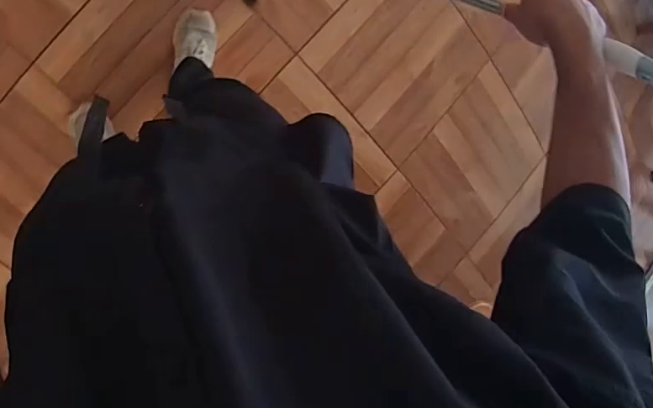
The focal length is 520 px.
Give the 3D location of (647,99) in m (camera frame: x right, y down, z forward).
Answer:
(1.666, -0.452, 2.228)

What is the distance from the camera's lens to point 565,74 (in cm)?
40.5

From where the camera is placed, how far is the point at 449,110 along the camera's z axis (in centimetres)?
170.6

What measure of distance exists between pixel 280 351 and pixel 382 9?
1390 millimetres

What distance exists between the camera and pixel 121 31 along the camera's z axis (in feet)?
3.844

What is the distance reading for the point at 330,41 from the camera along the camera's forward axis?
1.435 metres

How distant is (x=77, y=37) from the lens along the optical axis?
3.715ft

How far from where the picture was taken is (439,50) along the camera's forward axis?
5.247ft

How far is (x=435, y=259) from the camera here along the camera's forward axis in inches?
70.50

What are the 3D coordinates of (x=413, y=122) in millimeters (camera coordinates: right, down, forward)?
(288, -256, 1658)

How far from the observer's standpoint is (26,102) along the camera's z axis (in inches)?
44.78

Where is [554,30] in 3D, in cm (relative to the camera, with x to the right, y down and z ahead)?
(20.5, -13.9, 40.2)

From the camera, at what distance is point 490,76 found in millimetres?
1695
